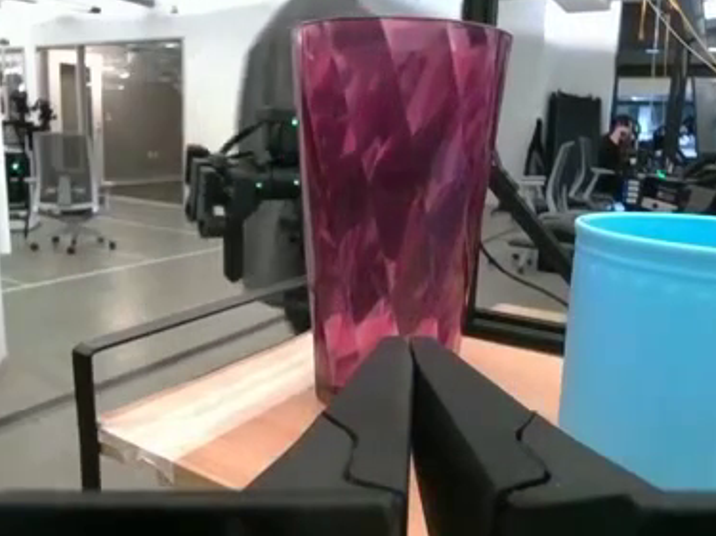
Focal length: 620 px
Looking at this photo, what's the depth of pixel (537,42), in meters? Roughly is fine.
5.21 meters.

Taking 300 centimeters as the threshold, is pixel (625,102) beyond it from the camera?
Yes.

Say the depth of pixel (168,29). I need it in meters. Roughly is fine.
5.43 meters.

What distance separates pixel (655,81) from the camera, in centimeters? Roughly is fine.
499 centimeters.

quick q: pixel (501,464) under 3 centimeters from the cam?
No.

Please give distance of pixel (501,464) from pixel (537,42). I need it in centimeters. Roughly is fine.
570 centimeters.

